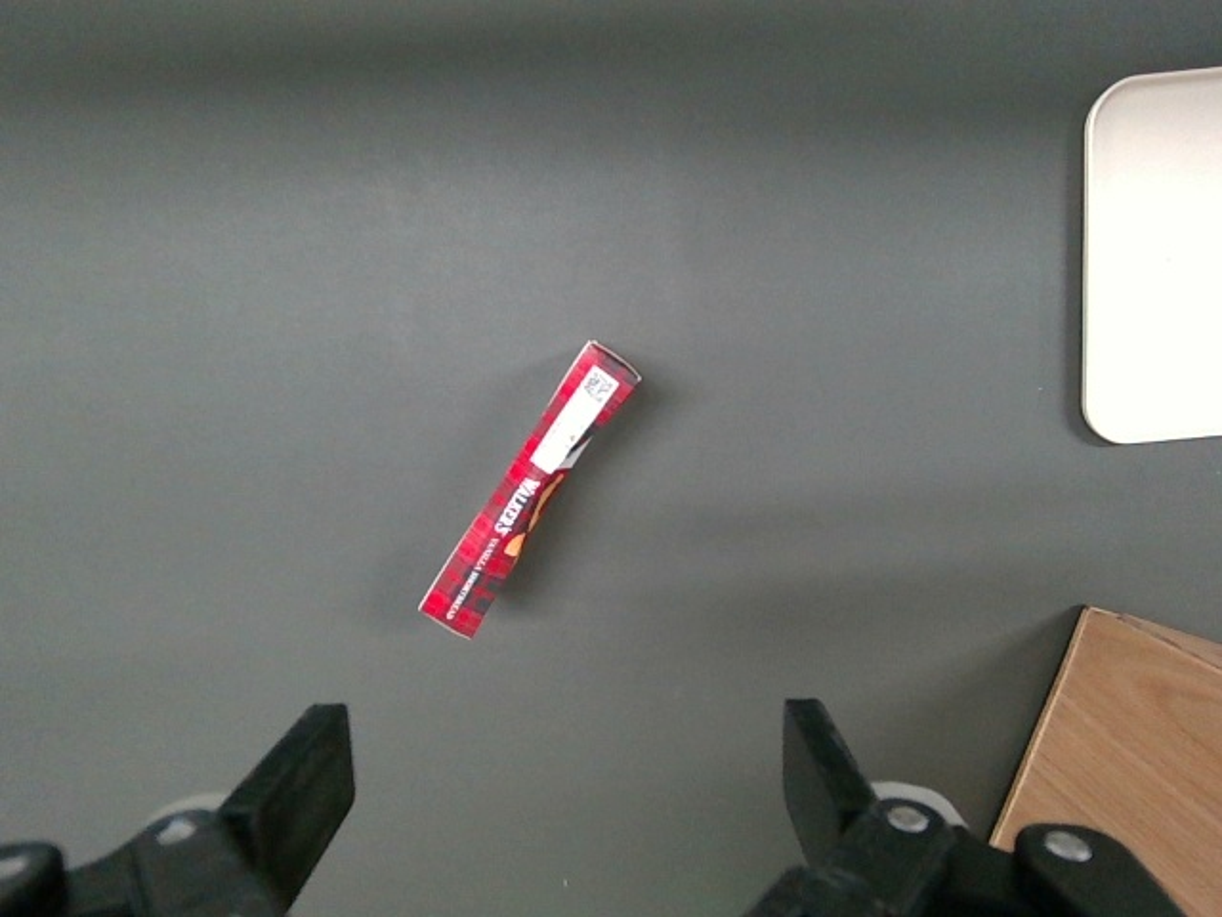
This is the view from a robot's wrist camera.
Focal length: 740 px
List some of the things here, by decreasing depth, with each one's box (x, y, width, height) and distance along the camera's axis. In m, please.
white plastic tray: [1083, 67, 139, 376], 0.569 m
red plaid box: [420, 342, 220, 296], 0.487 m

